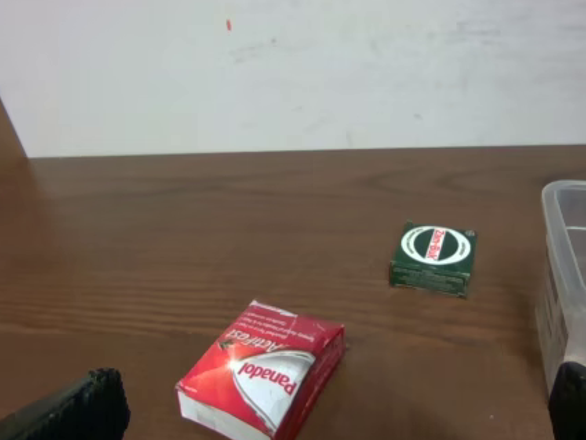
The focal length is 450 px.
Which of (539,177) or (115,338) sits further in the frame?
(539,177)

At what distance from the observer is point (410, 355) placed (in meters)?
0.302

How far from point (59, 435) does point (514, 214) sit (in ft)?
1.458

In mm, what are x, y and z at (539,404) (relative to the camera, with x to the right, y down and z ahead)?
(149, 112, 256)

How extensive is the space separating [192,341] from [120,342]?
57 mm

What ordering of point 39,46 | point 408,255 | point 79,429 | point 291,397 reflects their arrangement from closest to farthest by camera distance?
point 79,429 → point 291,397 → point 408,255 → point 39,46

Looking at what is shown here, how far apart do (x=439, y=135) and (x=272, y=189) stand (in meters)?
0.233

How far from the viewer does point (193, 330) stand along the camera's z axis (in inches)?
13.90

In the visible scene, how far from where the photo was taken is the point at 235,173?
1.953 feet

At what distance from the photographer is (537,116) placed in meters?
0.543

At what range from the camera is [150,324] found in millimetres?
364

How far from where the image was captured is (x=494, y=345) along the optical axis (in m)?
0.299

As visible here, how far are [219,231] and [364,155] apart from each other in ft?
0.759

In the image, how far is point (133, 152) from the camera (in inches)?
27.16

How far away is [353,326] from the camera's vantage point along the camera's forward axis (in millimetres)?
334

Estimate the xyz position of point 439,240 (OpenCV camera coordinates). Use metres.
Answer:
(0.122, 0.017, 0.366)

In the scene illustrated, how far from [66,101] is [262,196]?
1.140ft

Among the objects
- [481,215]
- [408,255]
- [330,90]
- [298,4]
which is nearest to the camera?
[408,255]

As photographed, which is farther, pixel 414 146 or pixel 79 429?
pixel 414 146

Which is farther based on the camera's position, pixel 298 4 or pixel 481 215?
pixel 298 4

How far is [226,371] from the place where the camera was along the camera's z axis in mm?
268

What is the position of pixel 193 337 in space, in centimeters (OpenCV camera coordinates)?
(-7.5, 8.9, 34.5)

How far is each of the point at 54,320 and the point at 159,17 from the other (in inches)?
15.27
